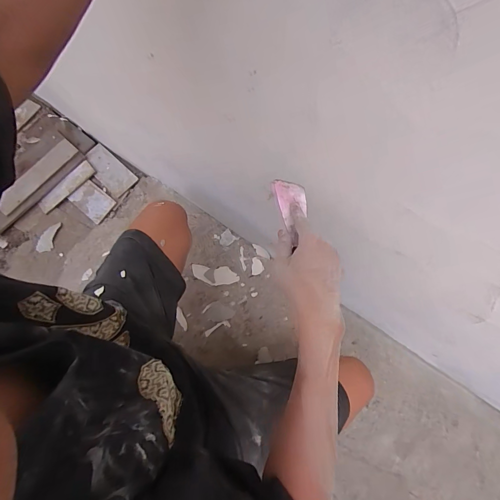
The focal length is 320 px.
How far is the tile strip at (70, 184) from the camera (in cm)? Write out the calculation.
Edges: (40, 209), (91, 166)
Actual size ≈ 20.1 cm
Size in the image = sqrt((91 - 40)^2 + (209 - 166)^2) = 67 px
Distance = focal length * actual size / size in the image = 320 * 20.1 / 67 = 96.0 cm
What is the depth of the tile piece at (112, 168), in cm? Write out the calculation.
Edges: (89, 151), (128, 190)
Actual size ≈ 16.6 cm
Size in the image = sqrt((128 - 89)^2 + (190 - 151)^2) = 55 px
Distance = focal length * actual size / size in the image = 320 * 16.6 / 55 = 96.6 cm
